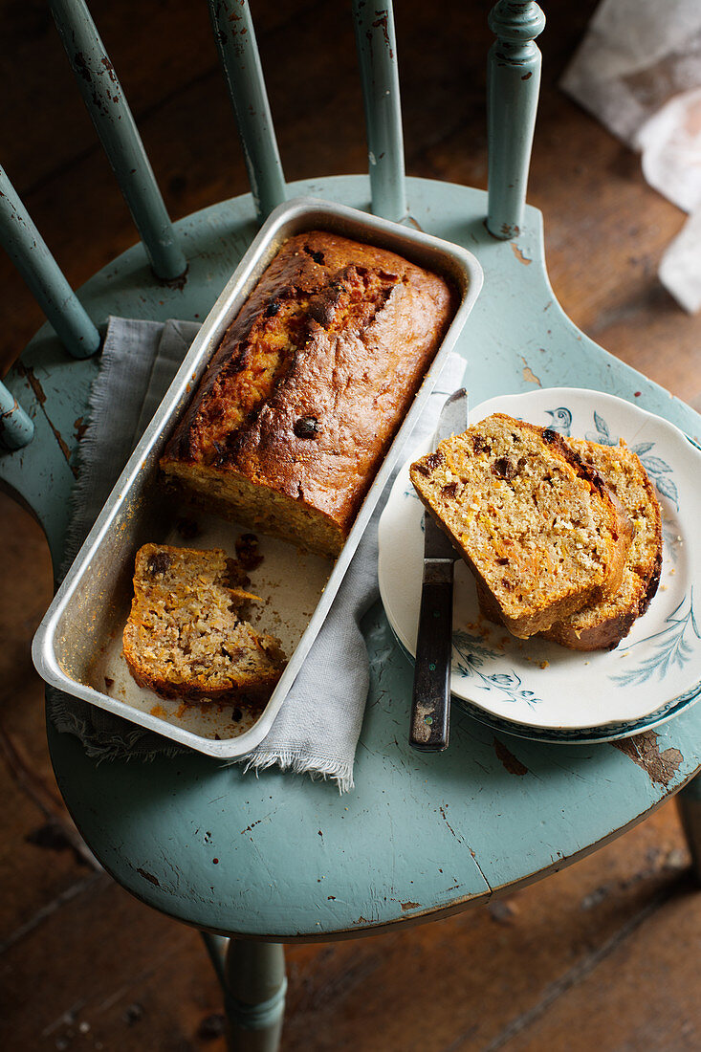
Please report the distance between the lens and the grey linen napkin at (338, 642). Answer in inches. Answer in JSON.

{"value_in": 24.4}

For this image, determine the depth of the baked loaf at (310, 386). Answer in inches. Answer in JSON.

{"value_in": 24.5}

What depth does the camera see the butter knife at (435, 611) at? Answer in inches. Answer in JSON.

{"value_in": 23.6}

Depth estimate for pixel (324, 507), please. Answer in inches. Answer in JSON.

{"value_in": 23.9}

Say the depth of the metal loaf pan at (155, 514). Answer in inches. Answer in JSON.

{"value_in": 25.3}

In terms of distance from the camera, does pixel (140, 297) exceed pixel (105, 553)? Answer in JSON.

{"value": true}

